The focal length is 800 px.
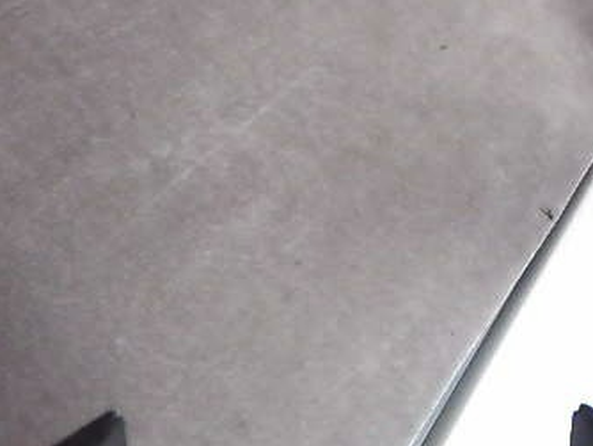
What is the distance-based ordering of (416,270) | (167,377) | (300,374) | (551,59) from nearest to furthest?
(167,377) < (300,374) < (416,270) < (551,59)

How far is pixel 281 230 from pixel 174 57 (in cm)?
9.0

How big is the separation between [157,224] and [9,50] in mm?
89

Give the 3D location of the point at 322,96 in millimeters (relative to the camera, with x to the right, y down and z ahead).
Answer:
(12, -60, 387)

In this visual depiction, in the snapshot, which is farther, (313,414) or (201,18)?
(201,18)

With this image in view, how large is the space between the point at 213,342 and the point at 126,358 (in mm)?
34

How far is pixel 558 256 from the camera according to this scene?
41.2 cm

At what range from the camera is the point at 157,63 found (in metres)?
0.35

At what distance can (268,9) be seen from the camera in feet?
1.30

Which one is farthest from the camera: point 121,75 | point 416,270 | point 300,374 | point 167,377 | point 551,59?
point 551,59

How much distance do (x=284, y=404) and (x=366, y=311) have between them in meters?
0.06

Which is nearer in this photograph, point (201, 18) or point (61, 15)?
point (61, 15)

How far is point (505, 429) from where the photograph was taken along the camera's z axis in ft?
1.16

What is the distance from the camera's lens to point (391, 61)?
1.367ft

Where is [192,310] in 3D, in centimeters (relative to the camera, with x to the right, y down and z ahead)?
(-4.0, 3.4, 31.5)

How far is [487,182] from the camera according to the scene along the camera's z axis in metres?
0.41

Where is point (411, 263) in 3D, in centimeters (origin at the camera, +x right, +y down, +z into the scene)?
(5.3, 1.9, 36.8)

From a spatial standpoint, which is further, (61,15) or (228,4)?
(228,4)

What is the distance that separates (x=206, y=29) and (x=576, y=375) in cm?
24.0

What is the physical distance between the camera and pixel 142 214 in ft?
1.06

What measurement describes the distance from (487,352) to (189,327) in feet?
0.48

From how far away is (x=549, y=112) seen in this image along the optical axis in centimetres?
45.4

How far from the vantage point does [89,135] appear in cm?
32.7
